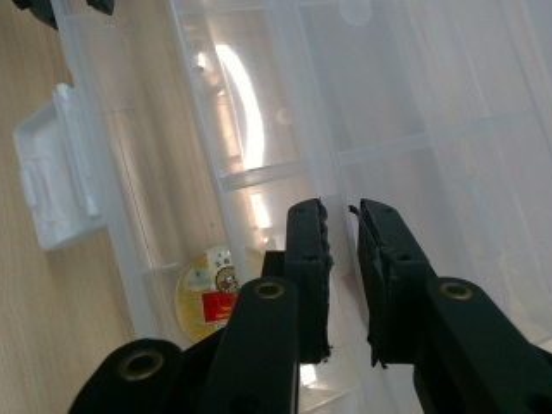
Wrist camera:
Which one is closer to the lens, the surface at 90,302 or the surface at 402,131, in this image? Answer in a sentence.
The surface at 402,131 sits closer.
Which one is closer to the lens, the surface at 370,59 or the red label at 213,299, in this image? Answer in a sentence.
The surface at 370,59 sits closer.
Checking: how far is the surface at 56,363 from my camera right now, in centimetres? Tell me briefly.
Somewhere near 24.0 cm.
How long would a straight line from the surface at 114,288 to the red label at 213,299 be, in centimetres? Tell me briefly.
Roughly 6.7 cm in a straight line.
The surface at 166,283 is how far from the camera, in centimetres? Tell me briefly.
Roughly 26.2 cm.
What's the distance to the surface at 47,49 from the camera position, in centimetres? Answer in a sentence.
That's 27.4 cm.
